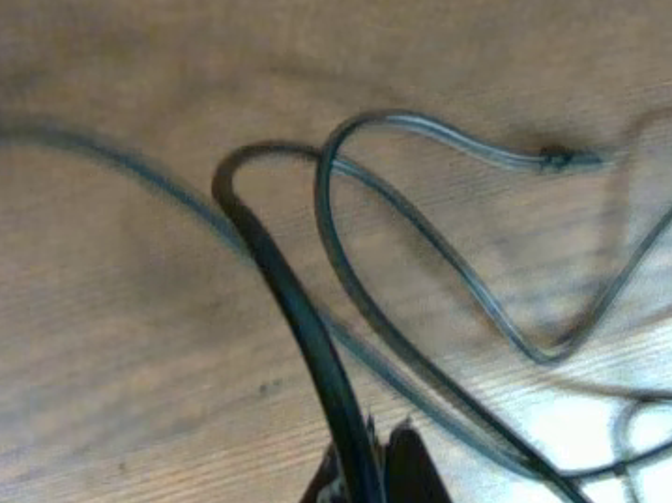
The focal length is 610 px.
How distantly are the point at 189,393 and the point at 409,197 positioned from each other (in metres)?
0.079

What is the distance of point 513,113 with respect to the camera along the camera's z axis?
0.170 metres

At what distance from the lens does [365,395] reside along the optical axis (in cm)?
17.5

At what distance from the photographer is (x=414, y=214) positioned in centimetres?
17.0

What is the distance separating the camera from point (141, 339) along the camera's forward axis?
0.162 metres

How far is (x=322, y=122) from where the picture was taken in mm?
161

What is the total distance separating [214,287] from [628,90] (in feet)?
0.439

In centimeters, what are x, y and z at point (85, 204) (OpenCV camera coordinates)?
(-6.1, -1.2, 15.4)

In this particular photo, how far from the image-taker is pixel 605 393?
191 millimetres

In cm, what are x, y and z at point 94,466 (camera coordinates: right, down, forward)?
(-6.3, 5.6, 16.5)

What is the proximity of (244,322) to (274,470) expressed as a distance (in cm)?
4.4

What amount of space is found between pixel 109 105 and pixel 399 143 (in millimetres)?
74

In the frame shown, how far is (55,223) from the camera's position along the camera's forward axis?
0.504 ft

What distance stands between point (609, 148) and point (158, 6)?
13.2cm

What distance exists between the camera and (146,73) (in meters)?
0.152

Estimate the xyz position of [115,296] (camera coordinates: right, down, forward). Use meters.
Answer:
(-0.055, 0.011, 0.159)

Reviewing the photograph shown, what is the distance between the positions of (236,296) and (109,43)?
2.73 inches

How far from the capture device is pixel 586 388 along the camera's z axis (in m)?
0.189
